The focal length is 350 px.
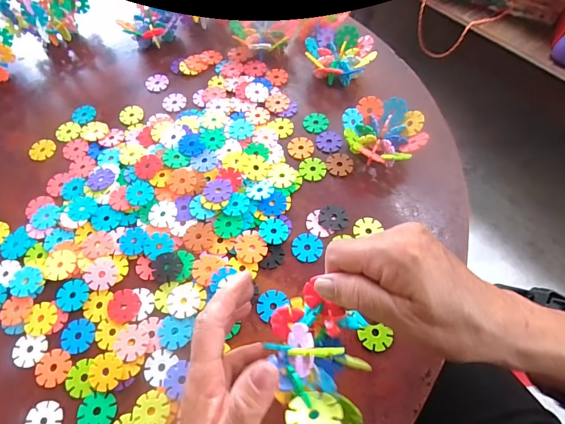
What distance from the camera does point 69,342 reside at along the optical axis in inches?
13.00

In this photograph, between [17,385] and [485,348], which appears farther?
[17,385]

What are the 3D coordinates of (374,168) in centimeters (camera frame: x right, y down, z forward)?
(10.8, -5.1, 42.2)

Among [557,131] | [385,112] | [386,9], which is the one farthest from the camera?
[386,9]

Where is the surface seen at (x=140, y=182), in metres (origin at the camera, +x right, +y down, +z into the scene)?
(-0.165, -0.034, 0.403)

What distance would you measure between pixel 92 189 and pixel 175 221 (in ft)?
0.354

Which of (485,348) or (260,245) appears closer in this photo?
(485,348)

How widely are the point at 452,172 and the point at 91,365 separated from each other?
0.427 metres

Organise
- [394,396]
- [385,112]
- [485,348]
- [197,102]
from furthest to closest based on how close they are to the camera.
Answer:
[197,102] > [385,112] > [394,396] > [485,348]

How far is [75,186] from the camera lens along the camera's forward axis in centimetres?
40.8

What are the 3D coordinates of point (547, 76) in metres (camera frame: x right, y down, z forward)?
(0.564, -0.289, 0.775)

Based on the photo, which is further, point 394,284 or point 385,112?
point 385,112

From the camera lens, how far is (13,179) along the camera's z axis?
41.7 centimetres

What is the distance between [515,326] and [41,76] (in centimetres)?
63.6

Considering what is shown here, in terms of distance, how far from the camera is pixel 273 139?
0.436m

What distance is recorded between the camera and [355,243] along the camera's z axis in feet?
0.694

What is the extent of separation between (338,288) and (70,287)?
0.935ft

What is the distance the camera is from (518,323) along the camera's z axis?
196 millimetres

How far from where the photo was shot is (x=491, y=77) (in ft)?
2.859

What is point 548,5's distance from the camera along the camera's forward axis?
2.649 ft

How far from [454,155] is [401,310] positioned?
29.9cm

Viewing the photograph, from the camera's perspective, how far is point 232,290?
237mm

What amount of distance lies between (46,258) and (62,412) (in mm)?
152
